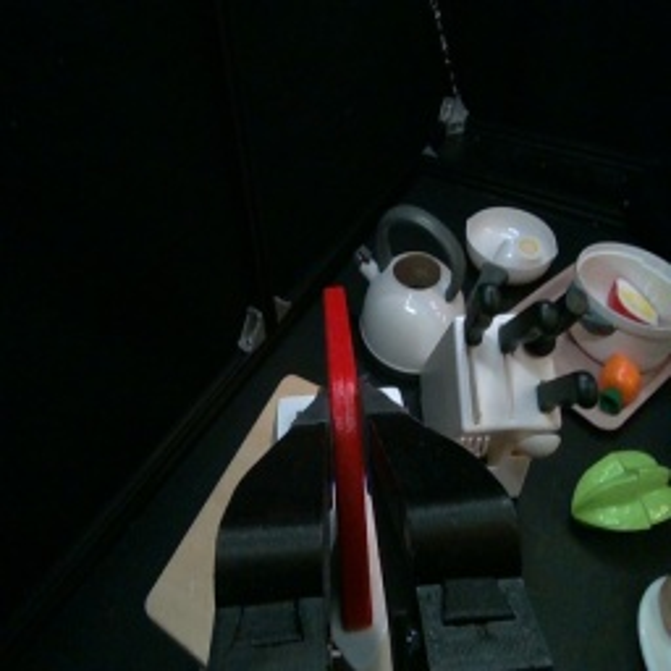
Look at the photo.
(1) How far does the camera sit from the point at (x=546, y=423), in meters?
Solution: 0.262 meters
